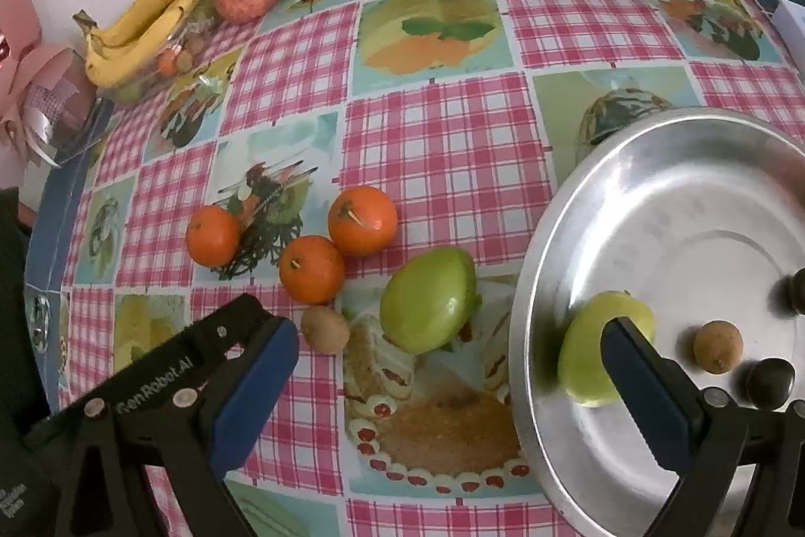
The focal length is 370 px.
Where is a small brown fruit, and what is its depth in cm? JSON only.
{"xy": [716, 346], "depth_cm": 12.7}
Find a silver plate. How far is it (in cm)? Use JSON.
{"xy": [689, 211], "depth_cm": 17.2}
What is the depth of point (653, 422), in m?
0.070
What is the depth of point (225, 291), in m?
0.208
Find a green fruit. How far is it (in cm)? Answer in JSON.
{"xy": [430, 297], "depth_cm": 15.1}
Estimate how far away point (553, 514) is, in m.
0.130
